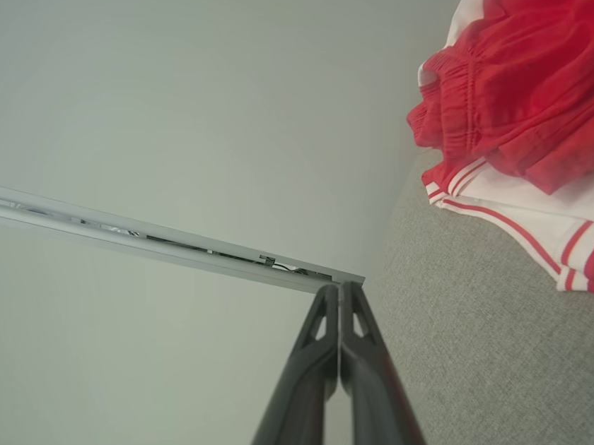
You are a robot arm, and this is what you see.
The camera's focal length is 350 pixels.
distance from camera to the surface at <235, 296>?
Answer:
Approx. 79 centimeters.
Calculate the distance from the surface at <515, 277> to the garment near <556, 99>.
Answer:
Approx. 11 centimeters.
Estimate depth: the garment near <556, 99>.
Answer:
Approx. 17 centimeters.
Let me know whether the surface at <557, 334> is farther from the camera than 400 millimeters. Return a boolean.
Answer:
False
